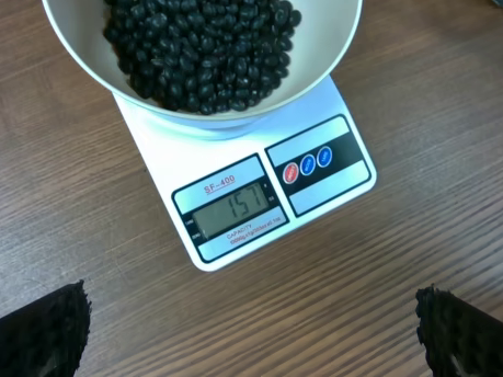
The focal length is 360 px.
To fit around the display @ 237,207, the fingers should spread 2 cm.
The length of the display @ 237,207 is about 5 cm.
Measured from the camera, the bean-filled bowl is 23 cm away.
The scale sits 26 cm from the camera.
